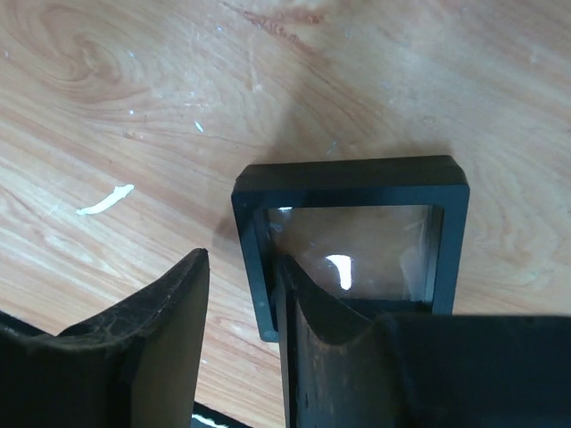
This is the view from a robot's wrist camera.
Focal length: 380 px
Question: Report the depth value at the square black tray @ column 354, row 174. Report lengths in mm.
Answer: 121 mm

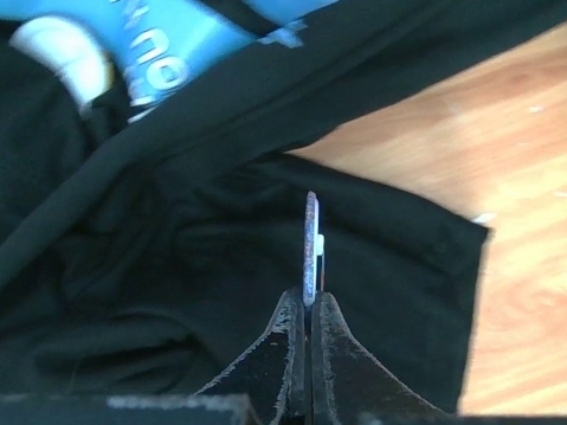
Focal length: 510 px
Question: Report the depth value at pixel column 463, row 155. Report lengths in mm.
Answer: 225 mm

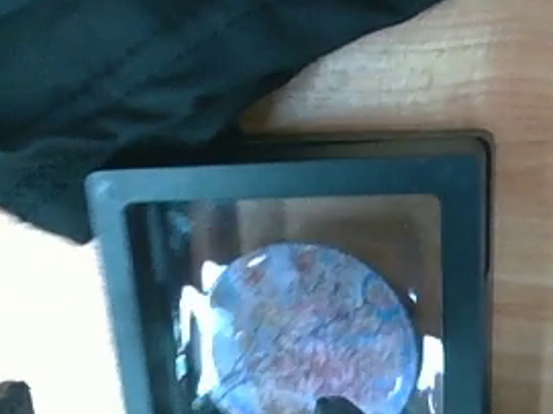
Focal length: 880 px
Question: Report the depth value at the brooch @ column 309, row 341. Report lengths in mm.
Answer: 165 mm

